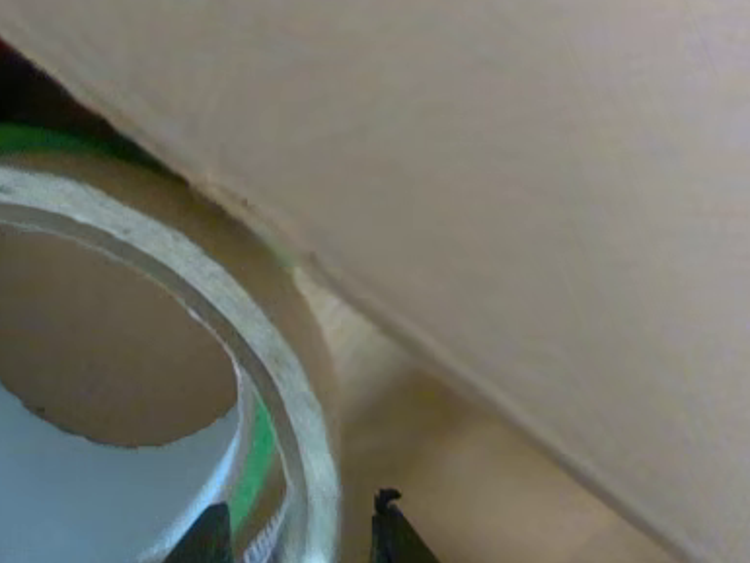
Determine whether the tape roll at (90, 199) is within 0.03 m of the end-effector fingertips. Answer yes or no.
No.
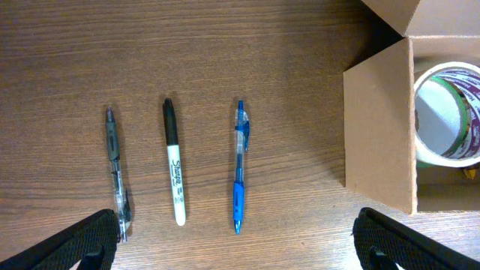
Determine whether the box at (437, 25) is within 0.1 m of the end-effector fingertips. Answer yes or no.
No.
